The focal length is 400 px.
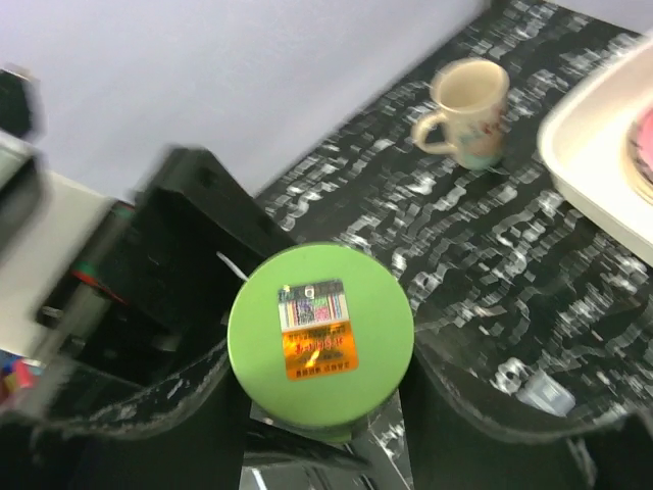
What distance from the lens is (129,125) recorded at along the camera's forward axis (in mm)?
641

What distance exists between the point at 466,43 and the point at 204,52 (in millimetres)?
462

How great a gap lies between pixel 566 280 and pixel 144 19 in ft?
2.184

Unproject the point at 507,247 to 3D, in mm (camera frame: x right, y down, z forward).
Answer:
(242, -3, 545)

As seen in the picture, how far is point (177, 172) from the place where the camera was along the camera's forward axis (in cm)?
14.9

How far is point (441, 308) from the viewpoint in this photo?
0.546 metres

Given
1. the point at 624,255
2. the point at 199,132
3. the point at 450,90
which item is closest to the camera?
the point at 624,255

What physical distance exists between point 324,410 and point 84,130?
0.679 m

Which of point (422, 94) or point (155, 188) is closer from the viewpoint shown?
point (155, 188)

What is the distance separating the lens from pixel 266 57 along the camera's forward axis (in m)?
0.678

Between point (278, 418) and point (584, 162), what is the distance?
59.3 centimetres

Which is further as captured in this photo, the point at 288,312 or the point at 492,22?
the point at 492,22

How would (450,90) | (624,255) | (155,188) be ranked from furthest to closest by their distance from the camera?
1. (450,90)
2. (624,255)
3. (155,188)

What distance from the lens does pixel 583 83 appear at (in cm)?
60.0

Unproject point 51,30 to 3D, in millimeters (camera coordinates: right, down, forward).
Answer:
(-358, -281, 507)

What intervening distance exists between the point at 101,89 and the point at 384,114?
459 millimetres

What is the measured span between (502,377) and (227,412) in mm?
467

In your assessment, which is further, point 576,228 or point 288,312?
point 576,228

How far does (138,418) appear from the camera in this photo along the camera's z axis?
0.069 m

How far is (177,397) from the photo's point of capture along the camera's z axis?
0.265 feet

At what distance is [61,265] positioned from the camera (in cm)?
13.4

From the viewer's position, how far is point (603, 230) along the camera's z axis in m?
0.498

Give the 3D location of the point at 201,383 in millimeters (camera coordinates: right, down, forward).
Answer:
(-29, 30, 90)
